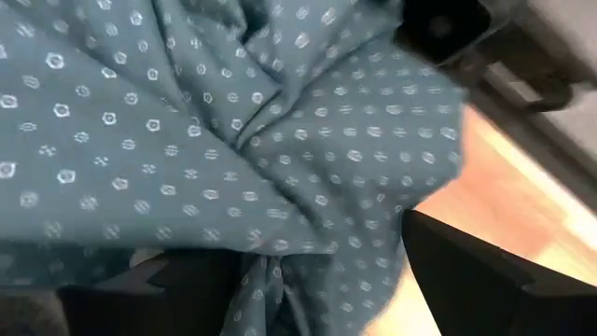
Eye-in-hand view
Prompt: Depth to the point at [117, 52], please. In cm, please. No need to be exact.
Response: Around 9cm.

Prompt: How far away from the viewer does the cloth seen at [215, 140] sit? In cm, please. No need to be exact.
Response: It's 9cm away.

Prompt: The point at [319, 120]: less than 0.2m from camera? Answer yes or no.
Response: Yes.

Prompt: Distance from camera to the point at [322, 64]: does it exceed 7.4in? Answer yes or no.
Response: No.

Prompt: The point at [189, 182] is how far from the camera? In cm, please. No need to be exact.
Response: Around 8cm.

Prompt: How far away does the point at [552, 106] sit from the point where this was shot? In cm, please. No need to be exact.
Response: That's 15cm.

